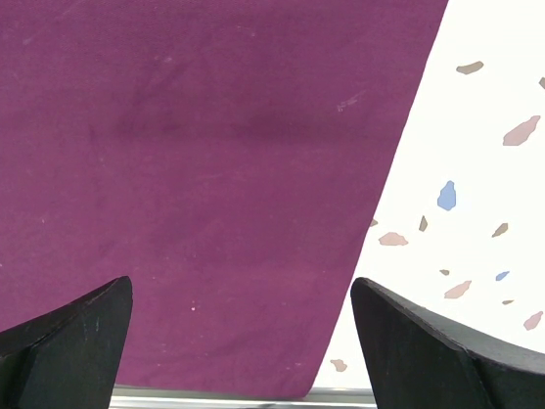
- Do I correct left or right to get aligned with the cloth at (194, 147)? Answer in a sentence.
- Relative to the end effector, the cloth at (194, 147) falls on the left.
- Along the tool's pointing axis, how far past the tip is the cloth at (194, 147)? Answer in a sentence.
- In the gripper's forward direction, the gap from the tips to the cloth at (194, 147) measures 4.3 inches.
